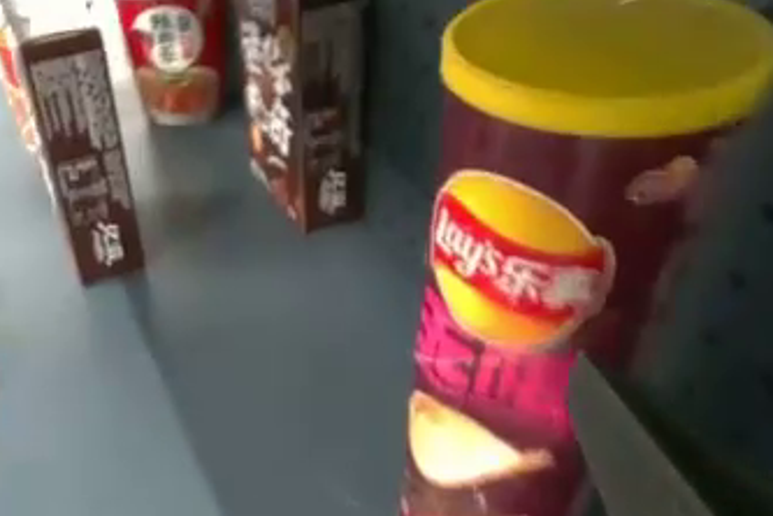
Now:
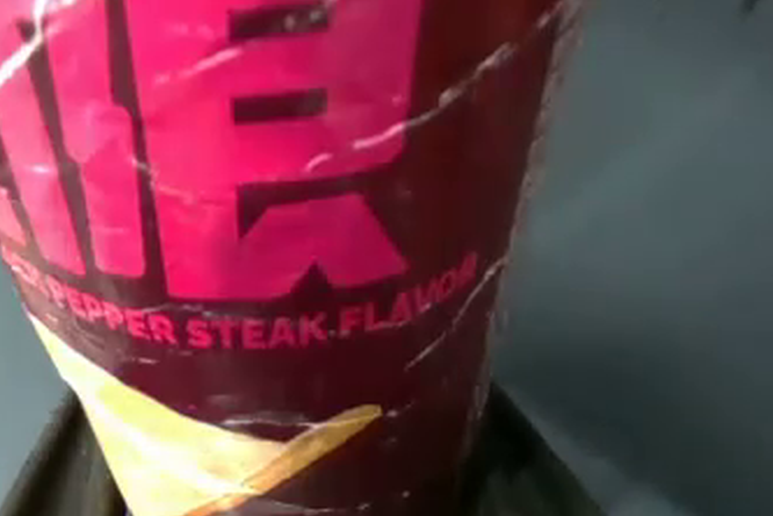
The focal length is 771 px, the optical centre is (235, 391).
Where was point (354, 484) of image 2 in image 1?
on the gripper
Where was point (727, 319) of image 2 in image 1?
out of view
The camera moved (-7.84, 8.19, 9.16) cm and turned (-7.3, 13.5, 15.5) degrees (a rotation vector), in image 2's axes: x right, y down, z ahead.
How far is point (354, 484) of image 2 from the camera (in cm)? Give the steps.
Same point in image 1: it moves with the camera, so can't triangulate
Depth ~ 8.4 cm
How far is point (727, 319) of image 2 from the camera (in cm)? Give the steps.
Same point in image 1: out of view, so can't triangulate
Depth ~ 18.9 cm
